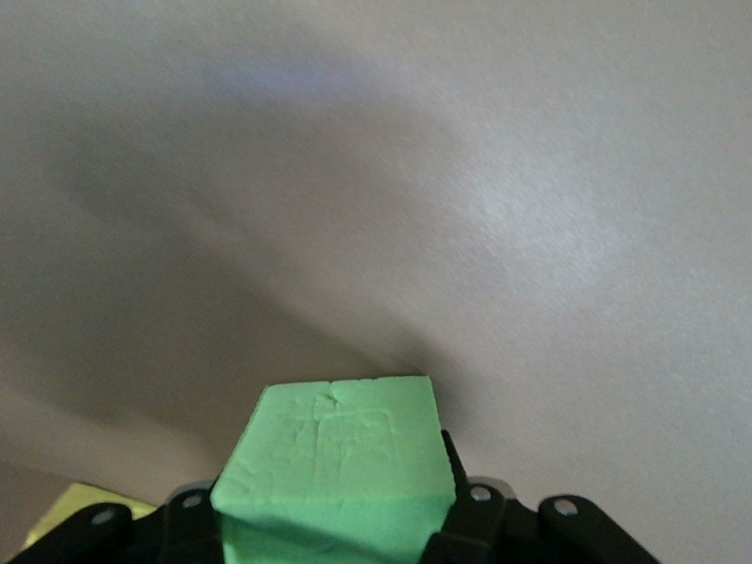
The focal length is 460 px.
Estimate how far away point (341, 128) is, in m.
0.138
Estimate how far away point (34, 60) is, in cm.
13.3
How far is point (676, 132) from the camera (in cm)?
13.9
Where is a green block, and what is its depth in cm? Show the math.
Location: (335, 476)
Edges: (225, 470), (450, 470)
Size in the image = 450 − 225 = 225 px
Actual size ≈ 5.8 cm
Depth = focal length × actual size ÷ size in the image = 460 × 5.8 ÷ 225 = 11.9 cm
